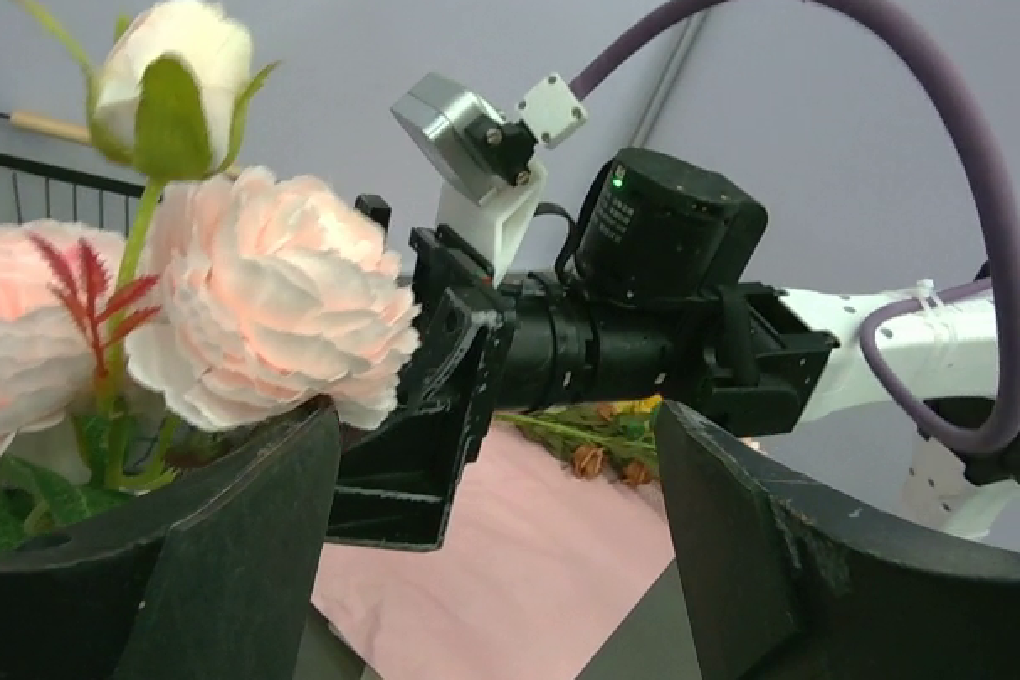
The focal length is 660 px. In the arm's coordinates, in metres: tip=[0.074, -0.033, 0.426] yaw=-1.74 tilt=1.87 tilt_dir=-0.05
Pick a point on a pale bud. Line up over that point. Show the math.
Pale bud: at (170, 66)
Spot straight below the gripper: below the image
Offset right in the image ≈ -0.075 m
Offset up in the image ≈ -0.005 m, after correcting for the viewing angle (in raw pixels, the point is above the landing spot)
Image right, in the arm's axes = (cos(yaw), sin(yaw)) = (cos(-1.74), sin(-1.74)) = (-0.168, -0.986)
Image up, in the arm's axes = (-sin(yaw), cos(yaw)) = (0.986, -0.168)
Move = offset right × image right + offset up × image up = -0.075 × (-0.168, -0.986) + (-0.005) × (0.986, -0.168) = (0.008, 0.075) m
Goal = tip + move = (0.074, -0.033) + (0.008, 0.075) = (0.082, 0.042) m
Distance to move = √(0.008² + 0.075²) = 0.075 m
Lined up before the move (within 0.02 m)? 0.075 ≥ 0.02, so no
